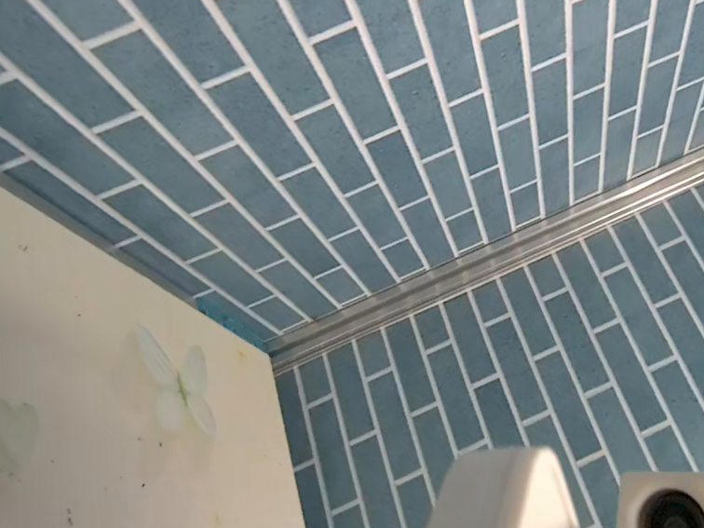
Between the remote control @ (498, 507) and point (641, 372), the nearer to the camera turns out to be the remote control @ (498, 507).
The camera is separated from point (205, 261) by 66.6 cm.
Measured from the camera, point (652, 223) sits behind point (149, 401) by 22.3 cm.
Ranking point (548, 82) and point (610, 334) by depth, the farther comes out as point (610, 334).
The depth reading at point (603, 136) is 66.0 cm.
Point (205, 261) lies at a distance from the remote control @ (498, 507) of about 60.7 cm.
